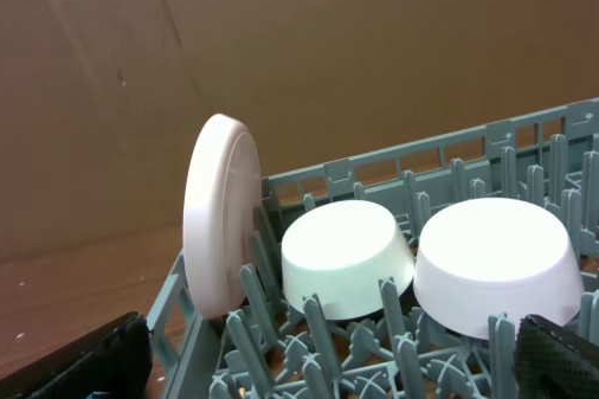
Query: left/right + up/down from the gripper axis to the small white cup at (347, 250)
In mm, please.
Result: 11 millimetres right, 90 millimetres down
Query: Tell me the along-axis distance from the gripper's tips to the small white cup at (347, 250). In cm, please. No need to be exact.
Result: roughly 18 centimetres
